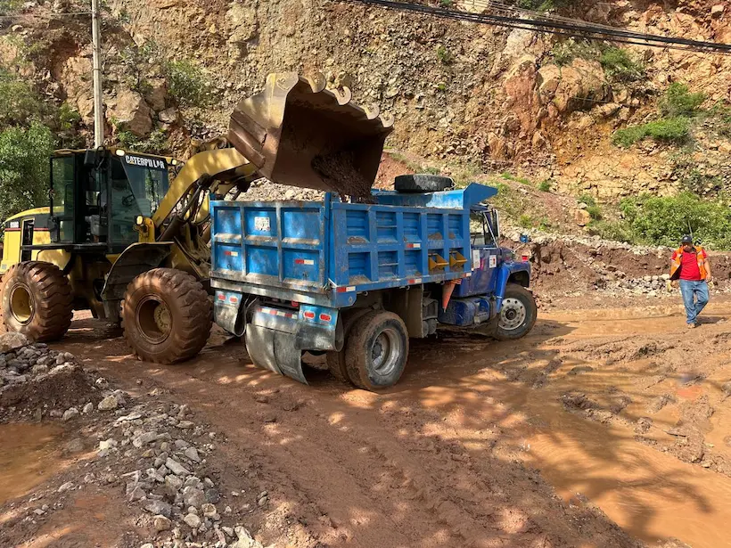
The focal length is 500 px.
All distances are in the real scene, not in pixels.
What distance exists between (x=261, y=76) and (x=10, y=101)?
431 inches

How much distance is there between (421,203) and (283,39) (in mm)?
21213

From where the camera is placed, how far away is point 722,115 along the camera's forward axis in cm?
2189

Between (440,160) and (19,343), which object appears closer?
(19,343)

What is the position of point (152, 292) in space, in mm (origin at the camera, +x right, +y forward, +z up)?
(-2644, 6160, -233)

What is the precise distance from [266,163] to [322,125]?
1.12 m

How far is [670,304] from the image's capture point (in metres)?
11.8

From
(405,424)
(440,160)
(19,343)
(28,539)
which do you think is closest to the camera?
(28,539)

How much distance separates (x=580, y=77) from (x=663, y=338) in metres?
18.1

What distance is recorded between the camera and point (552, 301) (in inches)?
478

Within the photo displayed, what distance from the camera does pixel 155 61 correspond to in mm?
21406

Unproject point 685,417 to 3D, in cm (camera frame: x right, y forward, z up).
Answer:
(325, 502, -146)

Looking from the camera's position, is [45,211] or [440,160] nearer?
[45,211]

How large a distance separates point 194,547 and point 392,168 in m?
19.5

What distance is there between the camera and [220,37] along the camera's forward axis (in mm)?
24703

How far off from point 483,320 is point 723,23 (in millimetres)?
25942

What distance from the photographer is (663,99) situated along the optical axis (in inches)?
905

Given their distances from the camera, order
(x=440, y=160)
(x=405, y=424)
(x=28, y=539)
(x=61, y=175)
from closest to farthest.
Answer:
1. (x=28, y=539)
2. (x=405, y=424)
3. (x=61, y=175)
4. (x=440, y=160)

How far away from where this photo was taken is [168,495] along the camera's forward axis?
3.04 meters

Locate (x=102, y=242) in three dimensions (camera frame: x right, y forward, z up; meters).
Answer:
(-3.80, 7.16, 0.45)

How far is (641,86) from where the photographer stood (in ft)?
76.5

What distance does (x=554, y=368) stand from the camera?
663 centimetres
